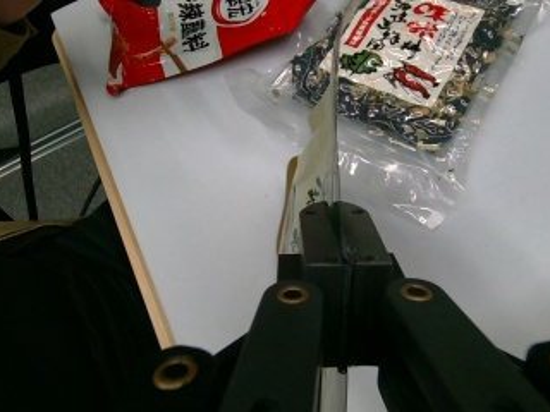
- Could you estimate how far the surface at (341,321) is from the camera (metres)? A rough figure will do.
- Around 0.08 metres.
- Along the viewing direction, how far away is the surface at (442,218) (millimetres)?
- The camera is 249 millimetres from the surface at (442,218).
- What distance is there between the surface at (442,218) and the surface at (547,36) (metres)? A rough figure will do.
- Around 0.20 metres, point to point.
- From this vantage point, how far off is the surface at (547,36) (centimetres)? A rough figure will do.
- Around 30 centimetres.
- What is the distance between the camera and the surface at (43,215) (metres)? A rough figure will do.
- Estimated at 1.20 metres.
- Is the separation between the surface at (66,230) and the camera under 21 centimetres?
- nope
